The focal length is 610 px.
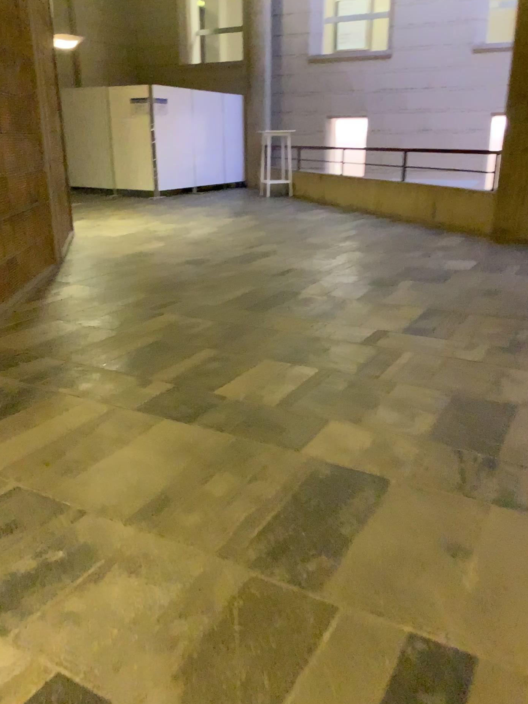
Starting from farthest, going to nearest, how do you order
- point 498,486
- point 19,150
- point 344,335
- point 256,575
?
point 19,150 → point 344,335 → point 498,486 → point 256,575

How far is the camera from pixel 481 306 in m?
3.90

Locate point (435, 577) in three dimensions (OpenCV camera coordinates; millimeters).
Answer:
(427, 561, 1510)

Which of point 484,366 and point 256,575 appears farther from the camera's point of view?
point 484,366

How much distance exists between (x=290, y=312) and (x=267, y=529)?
7.31 ft

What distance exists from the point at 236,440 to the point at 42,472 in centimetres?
67

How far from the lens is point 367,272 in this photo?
481cm

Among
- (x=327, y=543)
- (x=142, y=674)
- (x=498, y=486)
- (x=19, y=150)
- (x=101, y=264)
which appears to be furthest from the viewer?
(x=101, y=264)

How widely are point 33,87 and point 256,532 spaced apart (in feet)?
11.5

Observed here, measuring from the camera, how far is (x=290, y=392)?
8.55 feet

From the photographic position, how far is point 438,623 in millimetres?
1368

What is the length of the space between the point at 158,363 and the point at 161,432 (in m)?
0.74

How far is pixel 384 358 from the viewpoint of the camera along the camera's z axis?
3.01m

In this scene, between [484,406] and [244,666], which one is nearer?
[244,666]

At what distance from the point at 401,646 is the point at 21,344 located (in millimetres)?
2599

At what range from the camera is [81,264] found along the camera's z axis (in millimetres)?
4973

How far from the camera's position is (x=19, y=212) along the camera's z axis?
4038 mm

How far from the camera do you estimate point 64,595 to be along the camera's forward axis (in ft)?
4.78

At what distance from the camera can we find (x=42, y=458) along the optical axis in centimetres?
209

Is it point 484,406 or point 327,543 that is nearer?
point 327,543

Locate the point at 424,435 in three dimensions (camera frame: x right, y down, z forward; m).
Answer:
(0.59, 0.31, 2.24)

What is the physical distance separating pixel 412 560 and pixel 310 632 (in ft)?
1.21

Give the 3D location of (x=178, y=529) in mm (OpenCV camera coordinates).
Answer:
(-239, 498, 1704)
